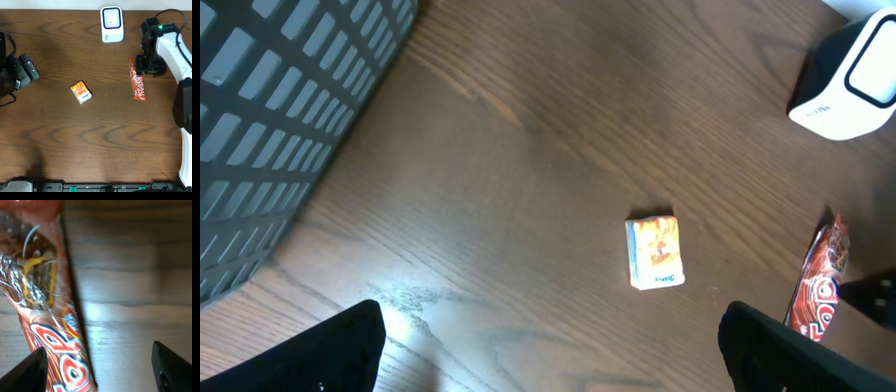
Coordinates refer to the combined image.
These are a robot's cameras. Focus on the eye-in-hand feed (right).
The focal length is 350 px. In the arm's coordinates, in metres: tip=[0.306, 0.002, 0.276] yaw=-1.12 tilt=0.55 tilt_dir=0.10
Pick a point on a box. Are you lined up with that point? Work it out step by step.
Box: pixel (653, 252)
Spot straight below the gripper: (494, 241)
Offset right in the image ≈ 0.167 m
Offset up in the image ≈ -0.011 m
Image right, in the arm's axes = (cos(yaw), sin(yaw)) = (cos(-1.12), sin(-1.12)) = (0.436, -0.900)
Image up, in the arm's axes = (-sin(yaw), cos(yaw)) = (0.900, 0.436)
Move = offset right × image right + offset up × image up = 0.167 × (0.436, -0.900) + (-0.011) × (0.900, 0.436) = (0.063, -0.155) m
Goal = tip + move = (0.306, 0.002) + (0.063, -0.155) = (0.369, -0.153) m
Length of the move = √(0.063² + (-0.155)²) = 0.167 m
Lined up (within 0.02 m)? 0.167 ≥ 0.02, so no
